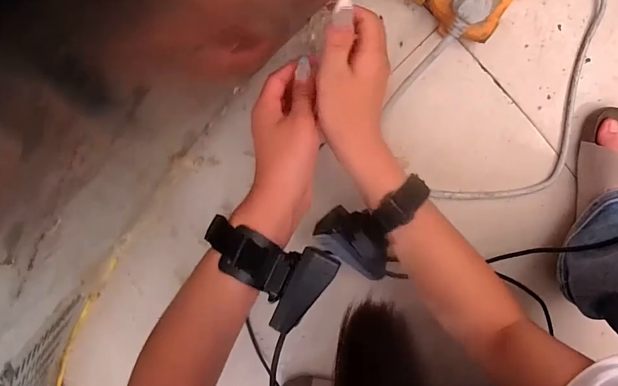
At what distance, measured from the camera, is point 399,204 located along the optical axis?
304 mm

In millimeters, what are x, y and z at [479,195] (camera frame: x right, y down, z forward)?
(182, 3, 395)

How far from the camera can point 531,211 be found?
0.393 metres

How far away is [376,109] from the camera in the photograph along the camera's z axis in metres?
0.304

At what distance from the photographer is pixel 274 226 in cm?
28.6

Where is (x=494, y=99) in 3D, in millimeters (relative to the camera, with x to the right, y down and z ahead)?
(187, -98, 365)

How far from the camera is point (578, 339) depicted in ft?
1.306

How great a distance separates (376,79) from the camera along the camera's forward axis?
0.966 ft

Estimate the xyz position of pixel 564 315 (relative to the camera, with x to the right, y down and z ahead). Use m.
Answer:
(0.318, 0.160, 0.410)

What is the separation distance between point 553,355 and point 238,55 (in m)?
0.341

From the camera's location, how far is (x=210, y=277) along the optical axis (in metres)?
0.265

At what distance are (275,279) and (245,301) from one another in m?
0.028

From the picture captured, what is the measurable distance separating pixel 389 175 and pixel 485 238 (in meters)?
0.173

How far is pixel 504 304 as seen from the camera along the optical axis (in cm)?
29.1

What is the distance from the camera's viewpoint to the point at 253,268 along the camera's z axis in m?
0.276
